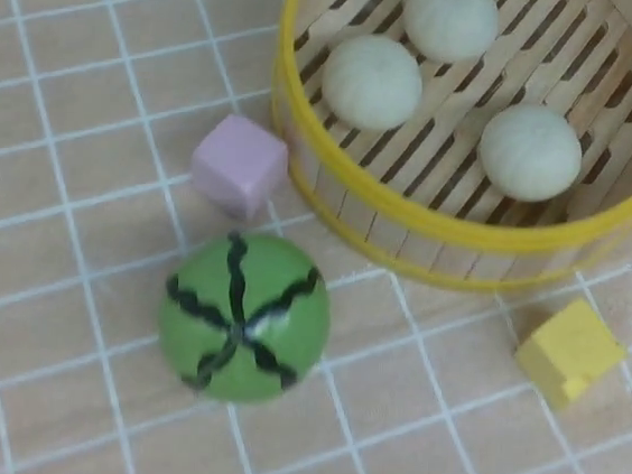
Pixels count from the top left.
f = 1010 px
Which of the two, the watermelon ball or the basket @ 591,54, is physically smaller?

The watermelon ball

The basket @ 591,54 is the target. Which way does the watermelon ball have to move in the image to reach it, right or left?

Right

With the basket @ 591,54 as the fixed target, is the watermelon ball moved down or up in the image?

Up

